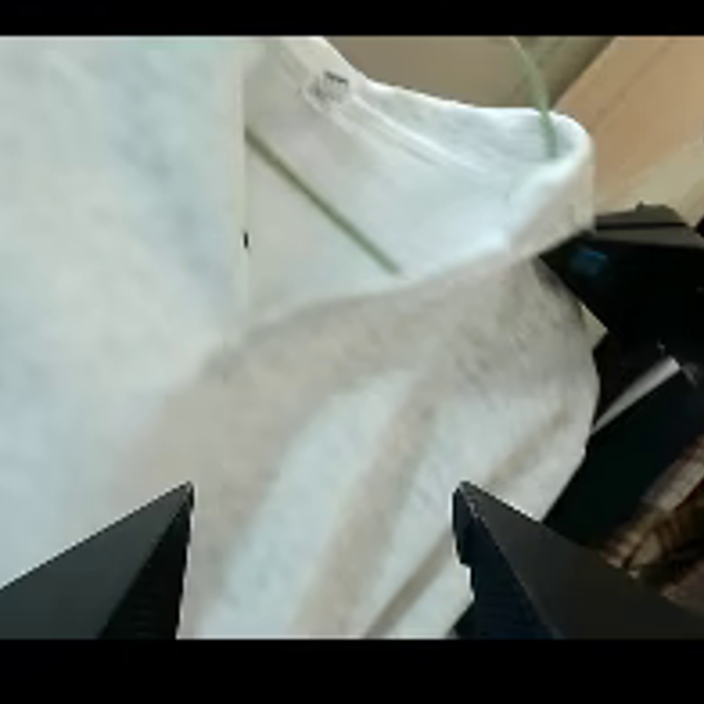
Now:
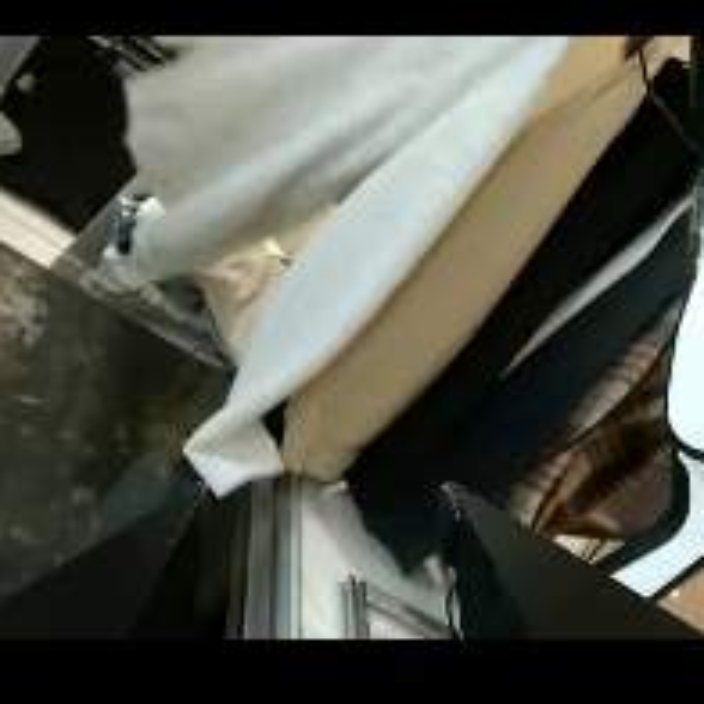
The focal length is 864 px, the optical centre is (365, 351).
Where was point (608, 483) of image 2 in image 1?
[678, 566]
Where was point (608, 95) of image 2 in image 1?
[698, 174]
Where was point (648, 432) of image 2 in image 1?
out of view
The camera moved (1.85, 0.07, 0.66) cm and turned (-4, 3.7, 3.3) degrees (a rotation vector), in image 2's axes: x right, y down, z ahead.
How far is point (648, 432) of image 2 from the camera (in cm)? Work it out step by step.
Match in image 1: out of view, so can't triangulate
Depth: about 84.0 cm
